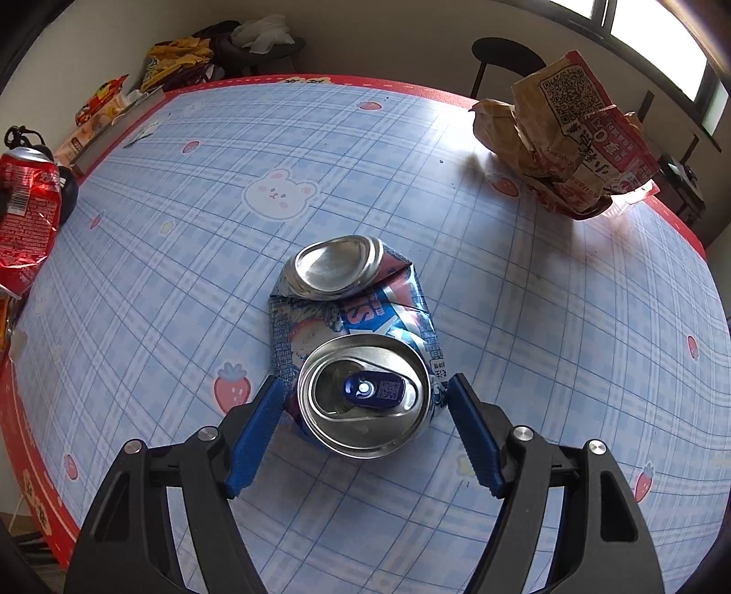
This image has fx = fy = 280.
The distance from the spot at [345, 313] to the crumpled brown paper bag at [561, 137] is 6.7 inches.
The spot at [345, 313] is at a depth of 5.6 inches.
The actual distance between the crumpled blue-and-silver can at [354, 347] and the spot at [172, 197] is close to 9.6 inches.
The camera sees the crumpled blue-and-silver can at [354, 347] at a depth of 4.7 inches.
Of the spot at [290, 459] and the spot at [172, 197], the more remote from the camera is the spot at [172, 197].
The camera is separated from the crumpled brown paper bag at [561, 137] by 4.6 inches.
